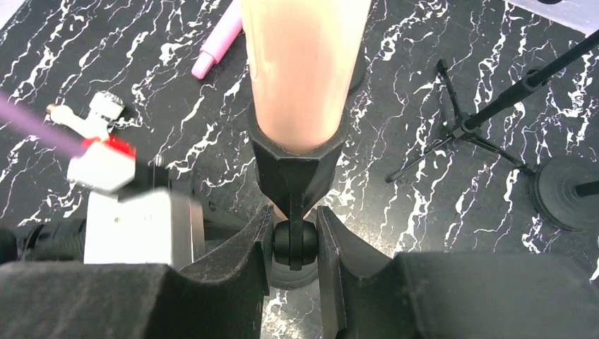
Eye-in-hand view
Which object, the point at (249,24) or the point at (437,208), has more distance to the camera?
the point at (437,208)
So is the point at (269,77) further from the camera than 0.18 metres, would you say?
nope
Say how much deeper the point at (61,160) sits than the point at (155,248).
about 0.314 metres
